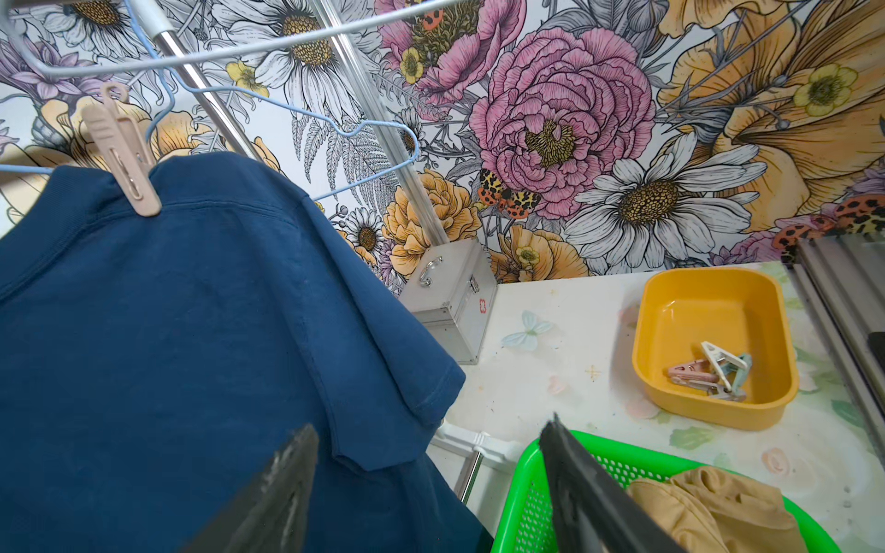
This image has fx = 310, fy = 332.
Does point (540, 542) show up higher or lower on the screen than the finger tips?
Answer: In the image, point (540, 542) appears lower than the finger tips.
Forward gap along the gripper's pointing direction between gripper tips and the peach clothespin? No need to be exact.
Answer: Close to 0.12 meters.
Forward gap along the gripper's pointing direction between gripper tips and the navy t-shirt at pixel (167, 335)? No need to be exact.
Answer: Close to 0.11 meters.
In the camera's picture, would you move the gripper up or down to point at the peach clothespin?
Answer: Shift up, then it points at the peach clothespin.
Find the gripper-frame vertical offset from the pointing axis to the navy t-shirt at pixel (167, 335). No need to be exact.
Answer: It's 0.05 meters down.
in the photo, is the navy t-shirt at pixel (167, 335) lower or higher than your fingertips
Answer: In the photo, the navy t-shirt at pixel (167, 335) appears higher than the fingertips.
